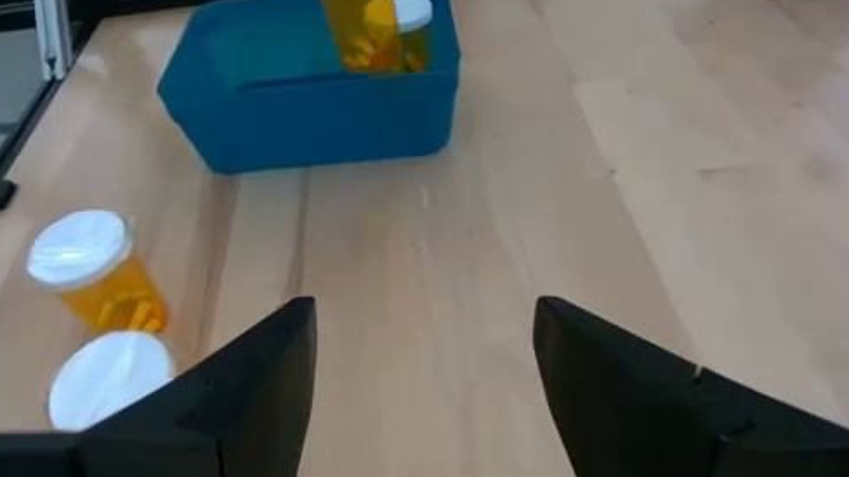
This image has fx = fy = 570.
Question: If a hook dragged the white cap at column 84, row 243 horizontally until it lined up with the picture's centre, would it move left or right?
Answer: right

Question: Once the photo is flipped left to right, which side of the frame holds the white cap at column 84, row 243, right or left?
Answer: right

